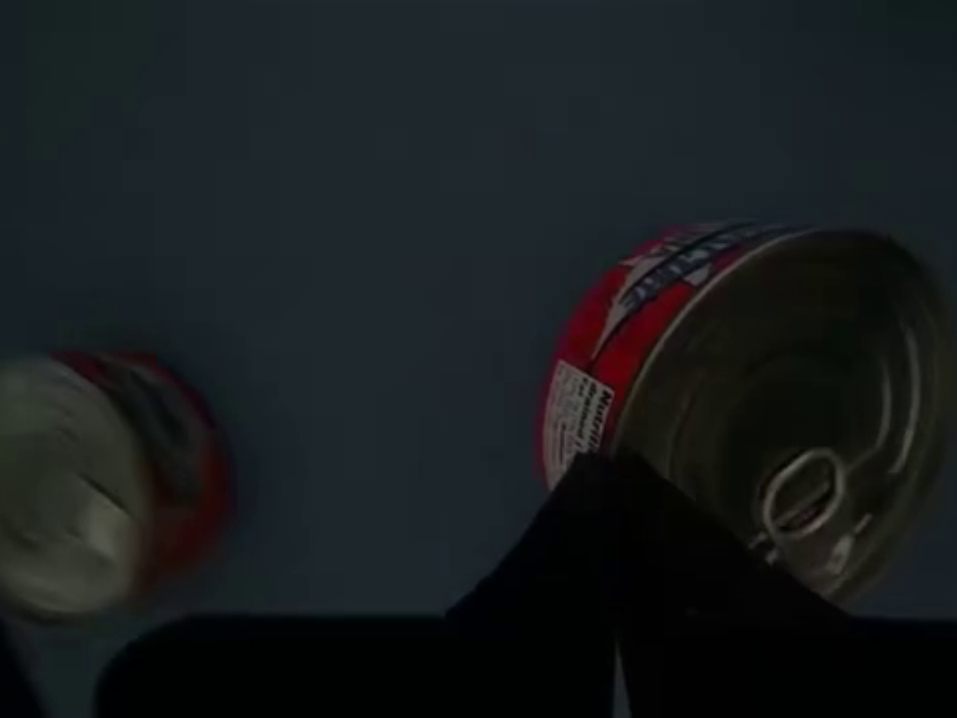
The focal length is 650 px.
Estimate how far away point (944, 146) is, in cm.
15.8
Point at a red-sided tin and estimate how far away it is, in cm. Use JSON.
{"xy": [82, 491], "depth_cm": 19.6}
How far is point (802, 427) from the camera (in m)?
0.118
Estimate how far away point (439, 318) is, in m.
0.196
